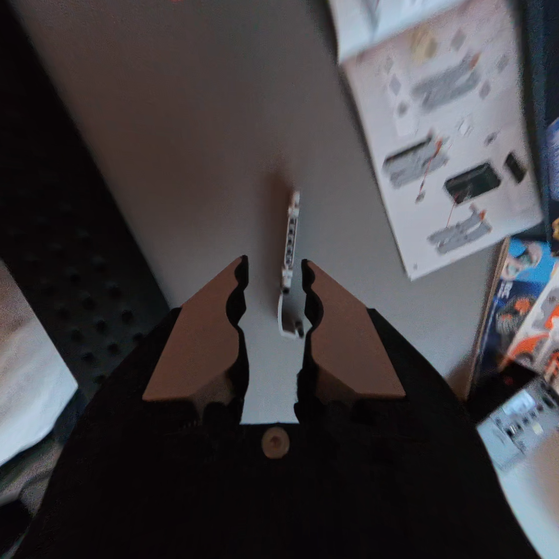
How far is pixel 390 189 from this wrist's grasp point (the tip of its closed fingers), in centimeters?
12.3

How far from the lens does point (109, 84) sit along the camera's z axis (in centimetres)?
18.1

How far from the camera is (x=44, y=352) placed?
223 mm

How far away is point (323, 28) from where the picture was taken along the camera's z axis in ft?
0.579

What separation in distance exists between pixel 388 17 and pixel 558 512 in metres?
0.509

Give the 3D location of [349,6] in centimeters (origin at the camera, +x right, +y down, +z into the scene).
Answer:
(4.8, -18.7, 16.1)

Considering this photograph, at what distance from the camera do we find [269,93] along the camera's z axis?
0.607 feet

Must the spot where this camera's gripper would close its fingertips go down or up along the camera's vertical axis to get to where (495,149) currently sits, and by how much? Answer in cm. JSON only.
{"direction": "up", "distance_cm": 9.5}

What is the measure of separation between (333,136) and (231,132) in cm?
8.3

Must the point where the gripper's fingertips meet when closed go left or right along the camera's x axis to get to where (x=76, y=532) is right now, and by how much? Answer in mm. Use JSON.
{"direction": "left", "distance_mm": 32}

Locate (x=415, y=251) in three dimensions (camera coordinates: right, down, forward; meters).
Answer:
(0.122, -0.025, 0.210)

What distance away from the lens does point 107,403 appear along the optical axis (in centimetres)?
6.2

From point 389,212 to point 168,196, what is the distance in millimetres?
190

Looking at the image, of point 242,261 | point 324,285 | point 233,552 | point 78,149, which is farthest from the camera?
point 78,149

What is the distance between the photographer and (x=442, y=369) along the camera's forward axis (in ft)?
0.761

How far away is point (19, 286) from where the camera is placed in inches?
7.44

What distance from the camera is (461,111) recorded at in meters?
0.186

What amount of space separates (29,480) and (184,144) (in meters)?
0.564

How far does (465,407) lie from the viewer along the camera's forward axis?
230 mm

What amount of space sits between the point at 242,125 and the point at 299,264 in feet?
0.403

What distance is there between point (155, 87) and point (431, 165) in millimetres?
230

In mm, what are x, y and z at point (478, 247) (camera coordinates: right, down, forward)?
(180, -29, 212)

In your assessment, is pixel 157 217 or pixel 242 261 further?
pixel 157 217

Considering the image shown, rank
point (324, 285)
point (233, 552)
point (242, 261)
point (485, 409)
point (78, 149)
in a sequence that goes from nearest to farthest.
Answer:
point (233, 552), point (324, 285), point (242, 261), point (78, 149), point (485, 409)

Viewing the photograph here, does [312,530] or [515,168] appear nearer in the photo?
[312,530]

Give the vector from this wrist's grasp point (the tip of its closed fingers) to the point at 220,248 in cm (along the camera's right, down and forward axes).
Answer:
(-5.1, -1.4, 5.5)

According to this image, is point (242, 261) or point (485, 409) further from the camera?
point (485, 409)
